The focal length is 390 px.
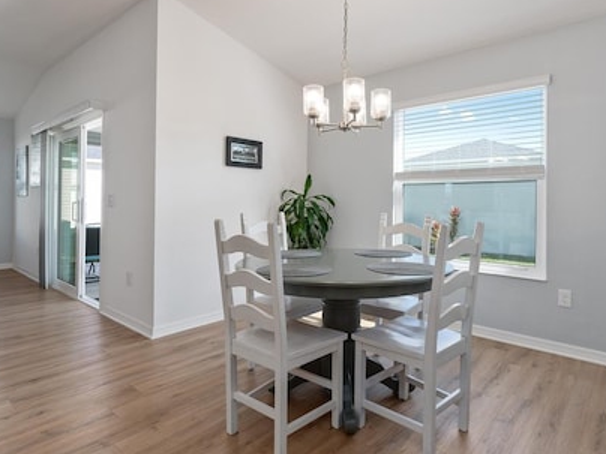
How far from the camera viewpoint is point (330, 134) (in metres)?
4.31

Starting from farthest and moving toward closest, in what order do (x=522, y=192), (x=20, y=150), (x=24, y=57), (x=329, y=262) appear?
(x=20, y=150)
(x=24, y=57)
(x=522, y=192)
(x=329, y=262)

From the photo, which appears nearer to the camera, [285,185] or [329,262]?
[329,262]

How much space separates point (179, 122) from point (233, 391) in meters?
2.31

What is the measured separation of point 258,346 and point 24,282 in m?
5.08

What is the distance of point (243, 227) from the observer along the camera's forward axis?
273 cm

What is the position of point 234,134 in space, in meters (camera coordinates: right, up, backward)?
(-0.66, 0.92, -3.84)

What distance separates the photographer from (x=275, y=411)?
1.76 metres

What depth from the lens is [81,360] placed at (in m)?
2.90

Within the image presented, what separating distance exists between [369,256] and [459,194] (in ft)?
4.68

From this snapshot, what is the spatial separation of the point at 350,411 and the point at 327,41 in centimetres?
304

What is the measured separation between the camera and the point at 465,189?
3.42 metres

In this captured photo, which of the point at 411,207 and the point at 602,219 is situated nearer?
the point at 602,219

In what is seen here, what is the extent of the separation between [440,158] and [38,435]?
133 inches

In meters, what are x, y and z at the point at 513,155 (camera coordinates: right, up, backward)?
(1.71, 0.59, -3.10)

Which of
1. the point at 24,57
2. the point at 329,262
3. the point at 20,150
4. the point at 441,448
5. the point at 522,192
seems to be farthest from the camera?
the point at 20,150

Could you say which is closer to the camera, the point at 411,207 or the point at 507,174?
the point at 507,174

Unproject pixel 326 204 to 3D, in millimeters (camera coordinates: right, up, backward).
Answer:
(272, 266, -4411)

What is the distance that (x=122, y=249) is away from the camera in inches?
145

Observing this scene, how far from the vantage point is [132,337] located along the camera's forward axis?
131 inches

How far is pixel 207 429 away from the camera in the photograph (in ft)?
6.66

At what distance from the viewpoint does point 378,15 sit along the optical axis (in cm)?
304

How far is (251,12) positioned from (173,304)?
8.55 feet
